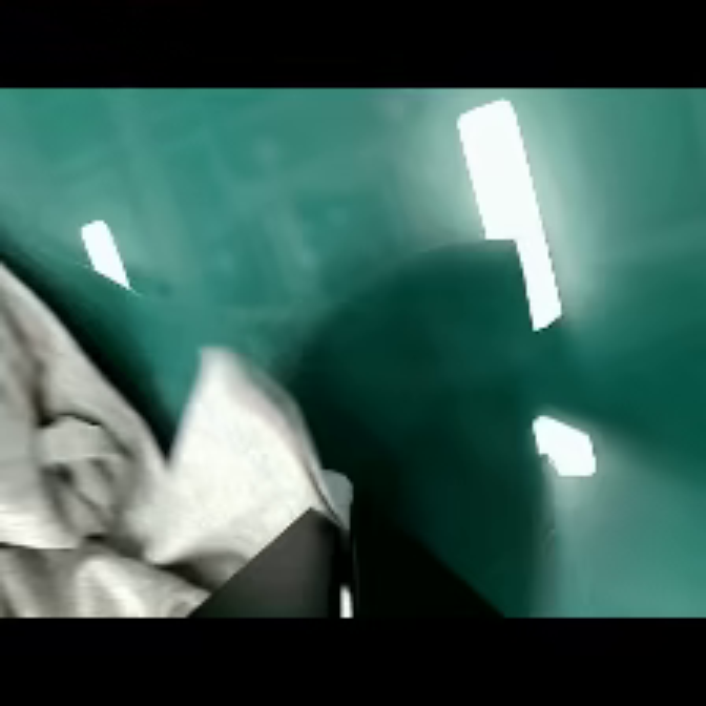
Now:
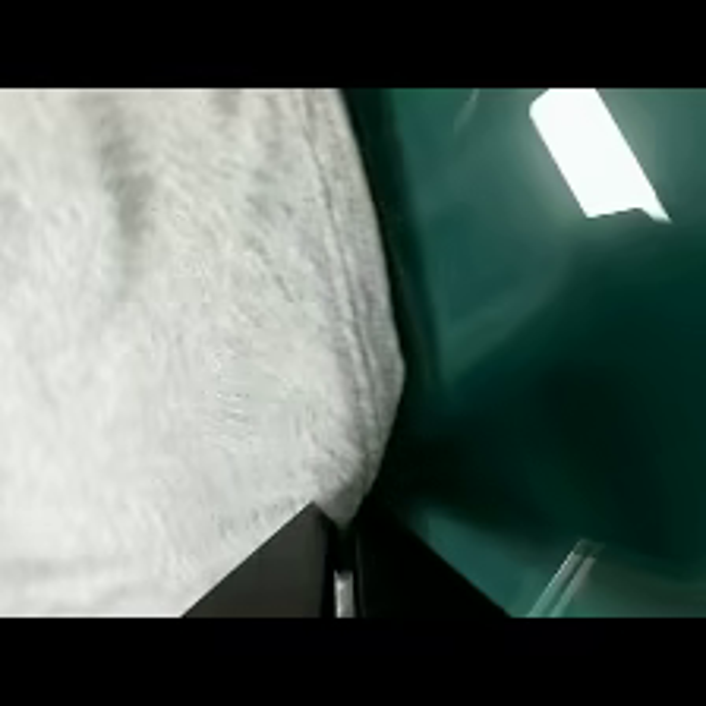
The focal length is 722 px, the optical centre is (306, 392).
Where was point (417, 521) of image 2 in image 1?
moved
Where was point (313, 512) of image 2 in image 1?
on the gripper
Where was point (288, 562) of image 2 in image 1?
on the gripper
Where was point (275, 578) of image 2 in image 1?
on the gripper
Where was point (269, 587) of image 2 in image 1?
on the gripper
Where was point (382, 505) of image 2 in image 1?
on the gripper
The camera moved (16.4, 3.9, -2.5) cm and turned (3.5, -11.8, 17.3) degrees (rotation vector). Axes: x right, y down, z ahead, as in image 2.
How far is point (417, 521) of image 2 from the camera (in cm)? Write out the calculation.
Match in image 1: it moved, so can't triangulate
Depth ~ 14.7 cm
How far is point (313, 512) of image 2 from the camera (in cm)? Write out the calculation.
Match in image 1: it moves with the camera, so can't triangulate
Depth ~ 14.6 cm
